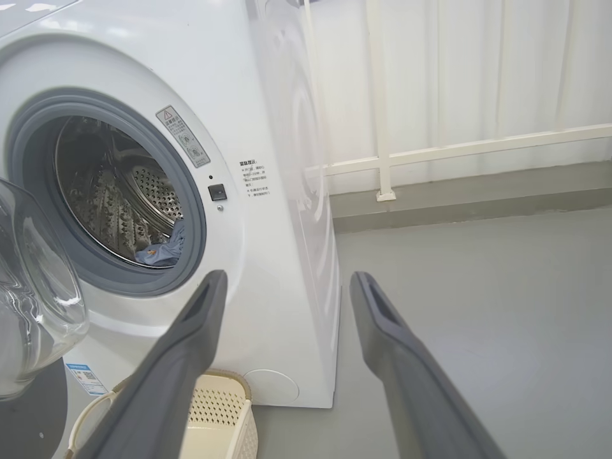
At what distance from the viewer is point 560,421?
1.647 feet

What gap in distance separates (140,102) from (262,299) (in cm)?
31.1

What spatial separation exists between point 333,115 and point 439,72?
359mm

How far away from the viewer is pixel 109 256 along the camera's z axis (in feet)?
1.84

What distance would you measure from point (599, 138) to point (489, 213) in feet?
1.41

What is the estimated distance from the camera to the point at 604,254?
2.758 ft

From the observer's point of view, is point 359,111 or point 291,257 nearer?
point 291,257

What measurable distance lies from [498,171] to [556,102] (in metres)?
0.27

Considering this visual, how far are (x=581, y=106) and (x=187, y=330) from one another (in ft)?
4.56

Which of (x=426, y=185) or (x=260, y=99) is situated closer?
(x=260, y=99)

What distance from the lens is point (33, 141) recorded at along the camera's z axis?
0.41 meters

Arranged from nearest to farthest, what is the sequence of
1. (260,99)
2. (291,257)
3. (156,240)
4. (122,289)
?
(260,99)
(291,257)
(122,289)
(156,240)

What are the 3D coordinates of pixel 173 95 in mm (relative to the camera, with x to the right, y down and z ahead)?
(-157, -159, 352)

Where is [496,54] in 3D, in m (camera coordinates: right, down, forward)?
(0.591, -0.545, 0.991)

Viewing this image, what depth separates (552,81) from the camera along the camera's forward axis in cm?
100.9

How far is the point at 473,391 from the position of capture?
575mm

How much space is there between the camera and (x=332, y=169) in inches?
44.99

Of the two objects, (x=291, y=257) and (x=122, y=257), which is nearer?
(x=291, y=257)

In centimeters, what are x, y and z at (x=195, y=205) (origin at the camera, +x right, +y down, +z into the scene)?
(-15.4, -3.3, 42.0)

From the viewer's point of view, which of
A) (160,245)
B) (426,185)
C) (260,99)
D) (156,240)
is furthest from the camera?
(426,185)

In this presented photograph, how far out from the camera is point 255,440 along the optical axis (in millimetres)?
509

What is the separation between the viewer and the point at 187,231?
1.442 feet

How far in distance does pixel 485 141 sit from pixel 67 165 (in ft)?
3.91
